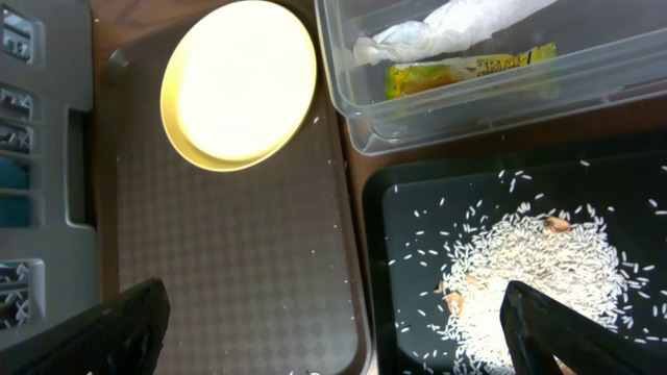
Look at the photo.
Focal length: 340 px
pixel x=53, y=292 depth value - 0.350 m
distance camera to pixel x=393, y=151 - 0.305 m
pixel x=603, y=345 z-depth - 0.063 m
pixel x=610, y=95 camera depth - 0.257 m
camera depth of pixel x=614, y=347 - 0.062 m
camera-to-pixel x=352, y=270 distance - 0.303 m
